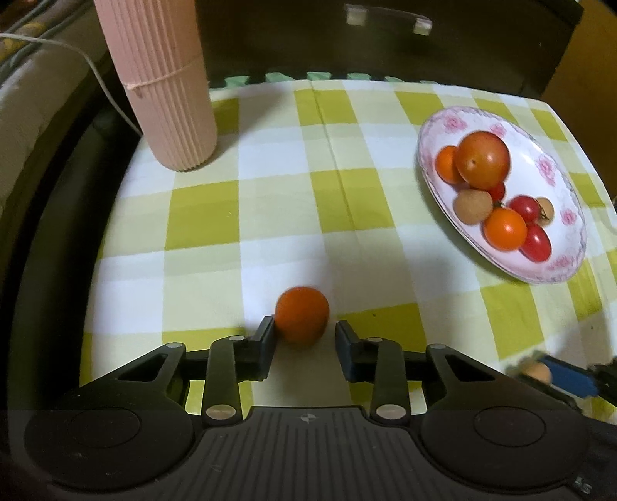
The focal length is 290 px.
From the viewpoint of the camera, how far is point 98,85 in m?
0.181

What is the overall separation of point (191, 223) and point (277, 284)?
0.256ft

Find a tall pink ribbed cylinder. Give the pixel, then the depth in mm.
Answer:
(161, 89), 137 mm

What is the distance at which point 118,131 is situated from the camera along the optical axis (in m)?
0.215

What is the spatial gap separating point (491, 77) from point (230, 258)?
384 mm

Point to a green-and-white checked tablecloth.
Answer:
[269,216]

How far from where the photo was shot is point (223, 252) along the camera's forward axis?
0.187 meters

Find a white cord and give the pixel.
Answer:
(95, 70)

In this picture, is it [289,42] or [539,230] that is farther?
[289,42]

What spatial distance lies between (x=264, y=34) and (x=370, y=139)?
0.161 metres

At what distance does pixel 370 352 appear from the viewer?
104 mm

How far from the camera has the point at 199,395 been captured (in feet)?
0.466

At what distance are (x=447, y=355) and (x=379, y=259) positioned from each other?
11.2cm

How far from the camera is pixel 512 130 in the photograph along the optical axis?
21.7 centimetres

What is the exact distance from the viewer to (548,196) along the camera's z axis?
0.680 feet

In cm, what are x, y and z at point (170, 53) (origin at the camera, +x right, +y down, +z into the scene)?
(-7.9, -11.9, 12.0)

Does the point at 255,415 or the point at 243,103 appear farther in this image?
the point at 243,103

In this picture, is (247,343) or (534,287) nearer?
(247,343)

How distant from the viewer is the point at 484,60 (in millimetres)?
242

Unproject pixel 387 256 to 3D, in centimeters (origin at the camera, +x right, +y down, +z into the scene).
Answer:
(5.4, -0.3, 19.1)
